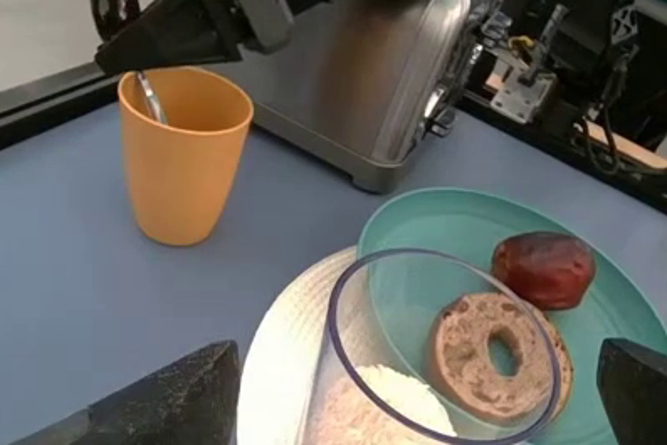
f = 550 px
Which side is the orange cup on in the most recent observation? left
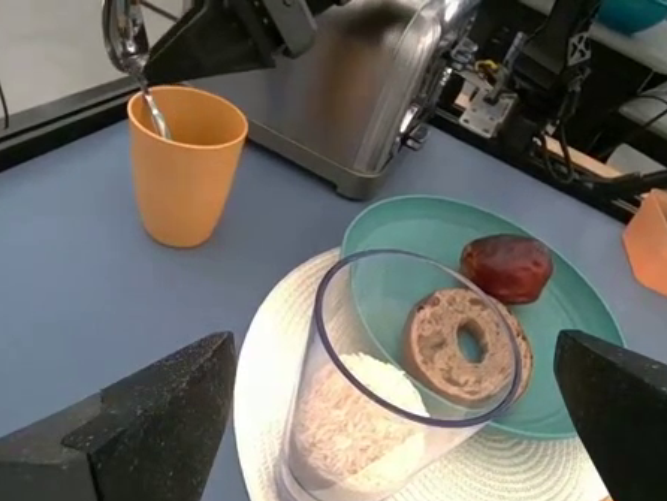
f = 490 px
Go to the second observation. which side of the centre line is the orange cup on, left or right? left
